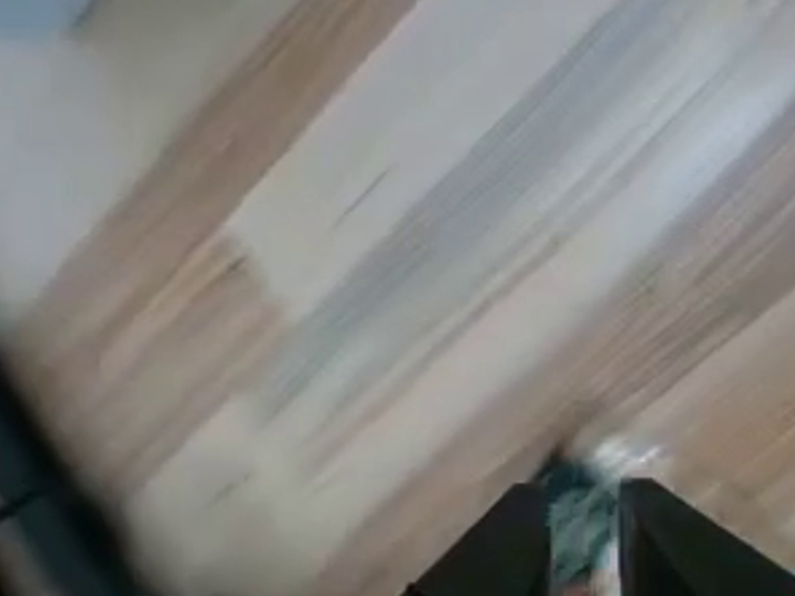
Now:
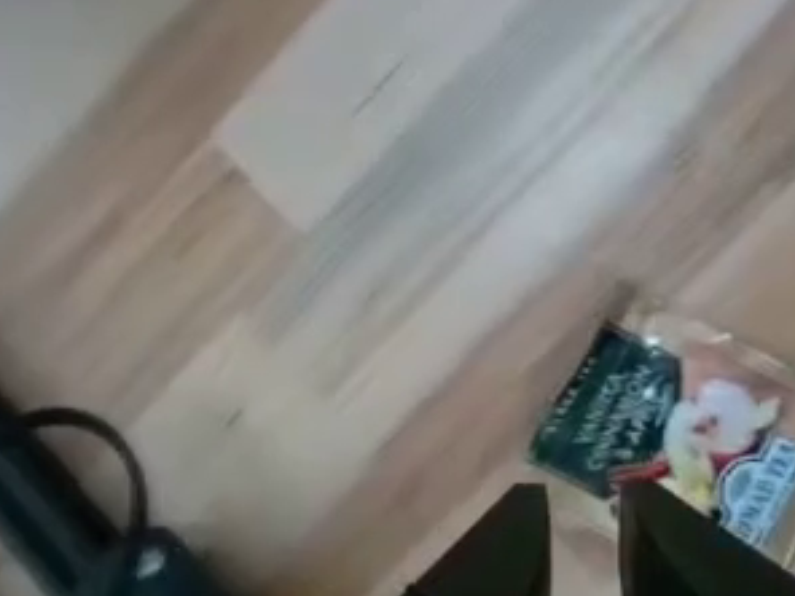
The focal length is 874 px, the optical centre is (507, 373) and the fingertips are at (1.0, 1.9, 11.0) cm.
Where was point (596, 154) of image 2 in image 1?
[558, 278]
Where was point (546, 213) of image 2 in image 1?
[508, 332]
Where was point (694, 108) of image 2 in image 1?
[655, 241]
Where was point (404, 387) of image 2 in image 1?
[376, 479]
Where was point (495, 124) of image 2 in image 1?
[466, 241]
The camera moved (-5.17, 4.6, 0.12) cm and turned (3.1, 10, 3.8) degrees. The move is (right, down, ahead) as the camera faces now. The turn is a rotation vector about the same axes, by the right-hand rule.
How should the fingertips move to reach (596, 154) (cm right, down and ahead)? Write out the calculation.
Same point in image 1: (558, 278)
Lens distortion: small
With the camera's turn undone = (558, 278) rotated by (-3.1, -10, -3.8) degrees = (400, 327)
Disparity in x = 400 - 596 = -196 px
Pixels from centre = 400 - 507 = -107 px
Depth = (focal length * move right - pixels from centre * move ahead) / disparity = (874 * (-5.17) - (-107) * 0.12) / (-196) = (-4518.58 - (-12.84)) / (-196) = -4505.74 / (-196) = 23.0 cm
Right of the camera = (x - centre x) * depth / focal length = (596 - 507) * 23.0 / 874 = 2.3 cm
Down from the camera = (y - centre y) * depth / focal length = (154 - 373) * 23.0 / 874 = -5.8 cm
Offset = (right, down, depth) - fingertips = (2.3, -5.8, 23.0) - (1.0, 1.9, 11.0) = (1.3, -7.7, 12.0) cm
If I closed now, would that point be between the fingertips? no
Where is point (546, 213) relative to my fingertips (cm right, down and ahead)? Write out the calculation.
Same point in image 1: (508, 332)
Lens distortion: small
With the camera's turn undone = (508, 332) rotated by (-3.1, -10, -3.8) degrees = (353, 384)
Disparity in x = 353 - 546 = -193 px
Pixels from centre = 353 - 507 = -154 px
Depth = (focal length * move right - pixels from centre * move ahead) / disparity = (874 * (-5.17) - (-154) * 0.12) / (-193) = (-4518.58 - (-18.48)) / (-193) = -4500.1 / (-193) = 23.3 cm
Right of the camera = (x - centre x) * depth / focal length = (546 - 507) * 23.3 / 874 = 1.0 cm
Down from the camera = (y - centre y) * depth / focal length = (213 - 373) * 23.3 / 874 = -4.3 cm
Offset = (right, down, depth) - fingertips = (1.0, -4.3, 23.3) - (1.0, 1.9, 11.0) = (0.0, -6.2, 12.3) cm
If I closed now, would that point be between the fingertips? no
